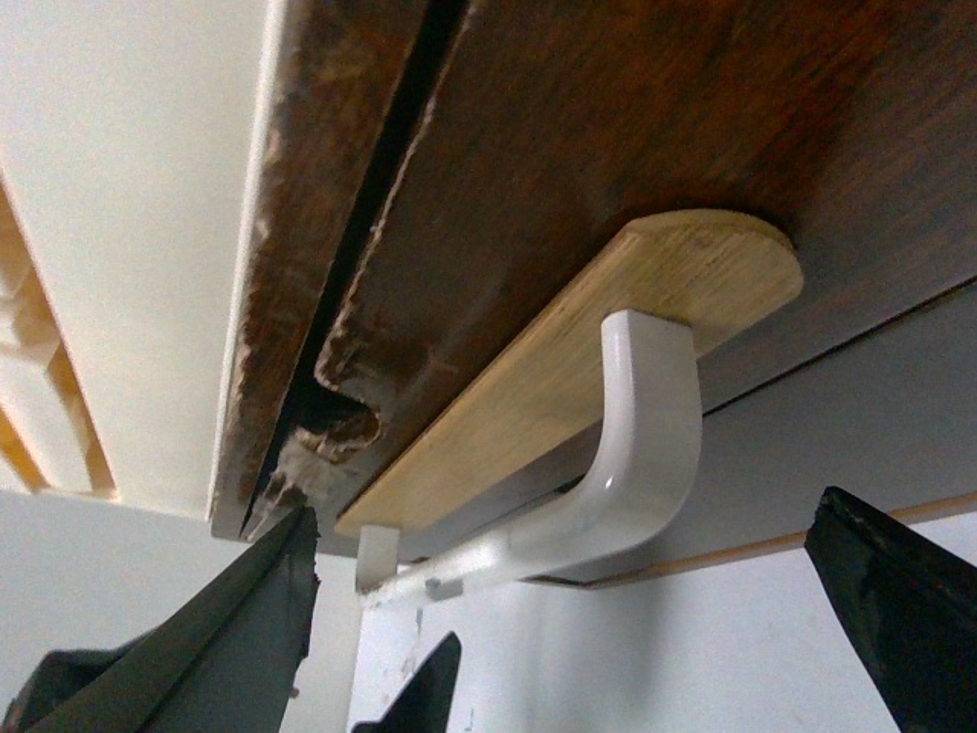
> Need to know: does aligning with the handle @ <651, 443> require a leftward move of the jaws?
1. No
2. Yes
1
